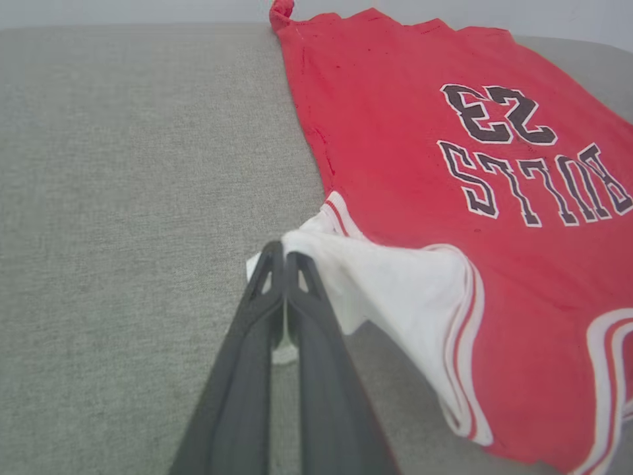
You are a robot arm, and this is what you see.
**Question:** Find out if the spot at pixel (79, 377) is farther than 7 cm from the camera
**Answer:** Yes

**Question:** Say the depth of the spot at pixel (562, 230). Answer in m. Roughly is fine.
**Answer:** 0.23 m

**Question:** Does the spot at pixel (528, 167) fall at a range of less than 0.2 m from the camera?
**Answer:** No

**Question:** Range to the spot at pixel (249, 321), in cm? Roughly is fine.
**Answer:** 7 cm

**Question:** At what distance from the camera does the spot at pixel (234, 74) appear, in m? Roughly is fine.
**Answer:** 0.27 m

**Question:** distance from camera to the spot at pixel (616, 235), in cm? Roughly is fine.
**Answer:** 24 cm

